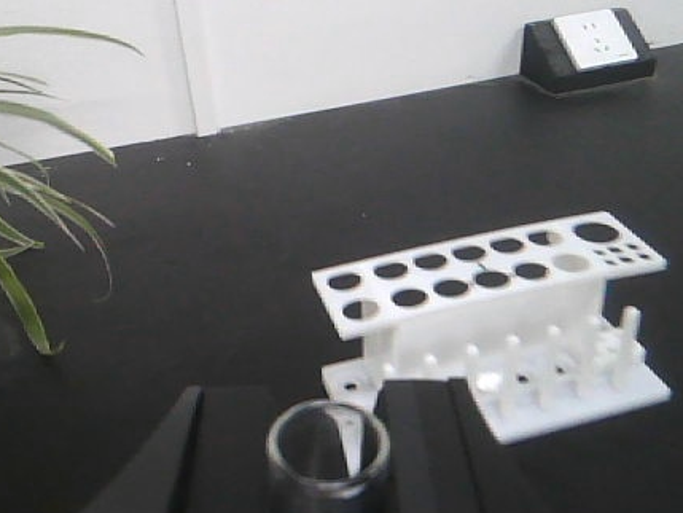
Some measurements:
Tell me the distance from the camera to the surface at (620,121).
36.6 inches
Depth estimate for the surface at (585,90), please.
39.8 inches
depth of the surface at (537,67)
40.5 inches
So how far away from us is the surface at (341,365) in this picture?
22.4 inches
So how far away from us is the surface at (288,480) in this picture?
3.8 inches
Which one is farther, camera-wise: the surface at (658,381) or the surface at (115,289)?
the surface at (115,289)
